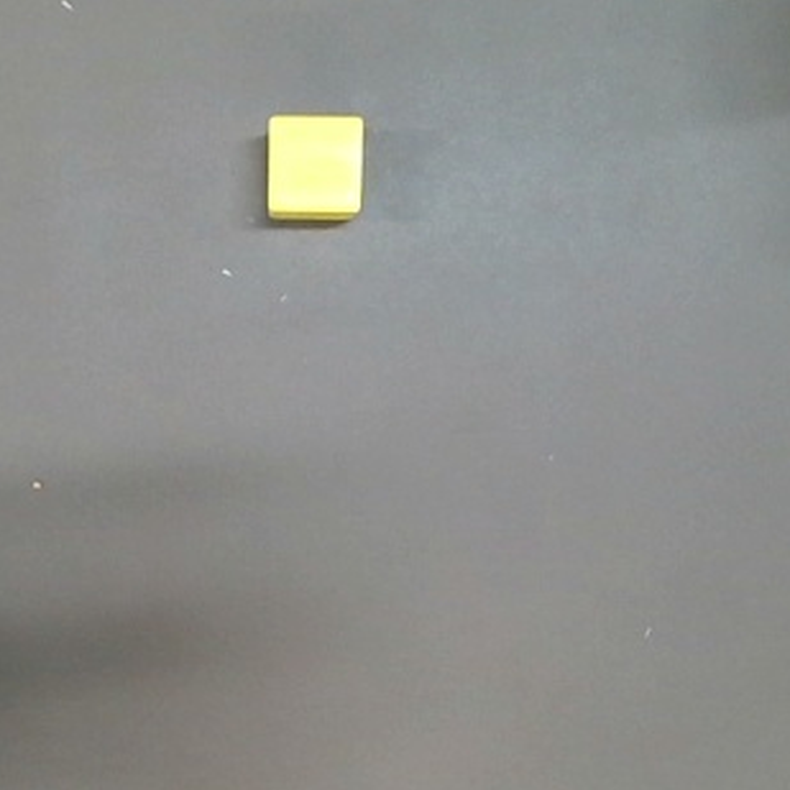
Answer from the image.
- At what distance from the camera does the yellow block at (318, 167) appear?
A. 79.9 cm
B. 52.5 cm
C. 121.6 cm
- B.
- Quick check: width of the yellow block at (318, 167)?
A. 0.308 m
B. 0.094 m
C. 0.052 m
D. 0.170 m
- C.
